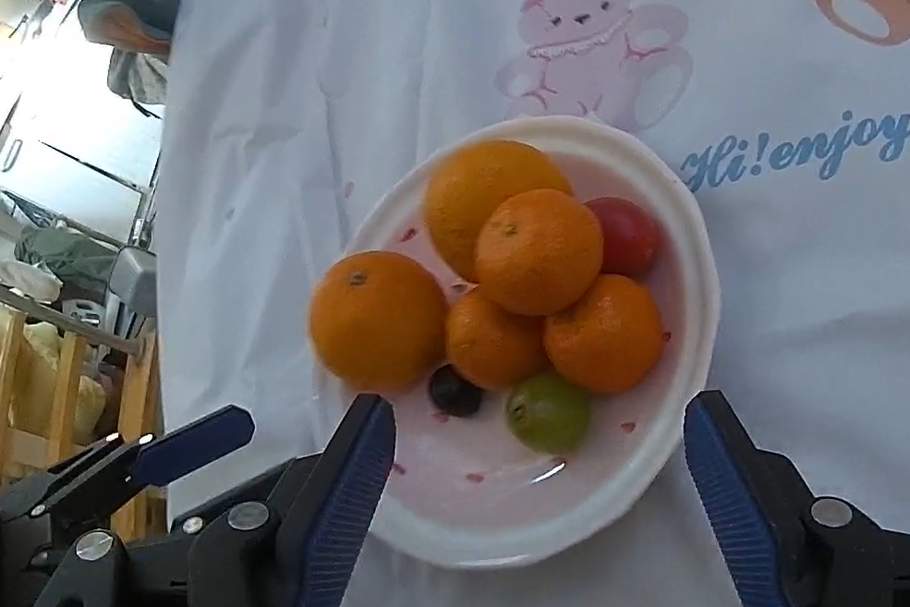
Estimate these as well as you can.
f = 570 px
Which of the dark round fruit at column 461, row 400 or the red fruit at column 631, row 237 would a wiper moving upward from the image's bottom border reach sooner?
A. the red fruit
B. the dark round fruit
B
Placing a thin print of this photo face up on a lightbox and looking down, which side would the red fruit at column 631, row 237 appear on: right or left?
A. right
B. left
A
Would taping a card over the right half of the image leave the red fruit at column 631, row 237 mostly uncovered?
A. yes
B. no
B
